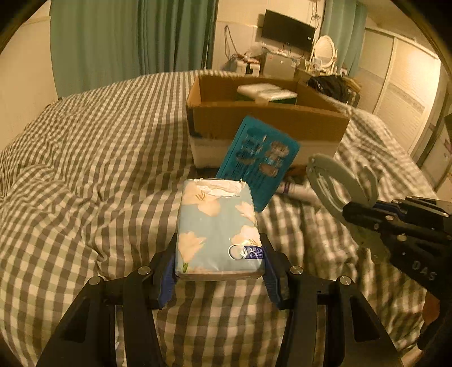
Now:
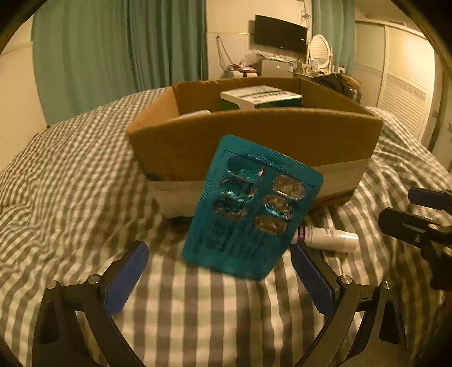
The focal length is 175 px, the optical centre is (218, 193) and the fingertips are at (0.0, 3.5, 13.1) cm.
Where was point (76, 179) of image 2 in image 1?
[106, 141]
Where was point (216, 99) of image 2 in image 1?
[232, 91]
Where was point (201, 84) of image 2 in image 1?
[220, 78]
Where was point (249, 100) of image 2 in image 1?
[261, 97]
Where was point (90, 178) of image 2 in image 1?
[120, 141]
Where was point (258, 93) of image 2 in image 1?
[266, 90]
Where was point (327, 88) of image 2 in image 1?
[316, 91]
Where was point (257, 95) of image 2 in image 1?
[266, 92]
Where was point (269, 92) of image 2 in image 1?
[274, 90]
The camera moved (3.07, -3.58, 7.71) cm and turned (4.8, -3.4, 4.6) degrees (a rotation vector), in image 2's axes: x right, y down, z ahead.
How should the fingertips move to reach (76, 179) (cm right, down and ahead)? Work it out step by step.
In image 1: (106, 141)
Lens distortion: too large to triangulate
Depth ≈ 22.0 cm
Right of the camera ≈ -24.1 cm
Down from the camera ≈ -2.3 cm
From the fingertips = (right, down, depth) - fingertips = (-24.1, -2.3, 22.0) - (0.0, 3.5, 13.1) = (-24.1, -5.8, 8.9) cm
Between the fingers? no
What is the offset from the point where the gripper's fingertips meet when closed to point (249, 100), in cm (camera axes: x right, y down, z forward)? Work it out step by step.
In image 1: (261, 97)
Lens distortion: too large to triangulate
Depth ≈ 16.2 cm
Right of the camera ≈ 3.1 cm
Down from the camera ≈ -9.7 cm
From the fingertips = (right, down, depth) - fingertips = (3.1, -9.7, 16.2) - (0.0, 3.5, 13.1) = (3.1, -13.2, 3.1) cm
Between the fingers? no
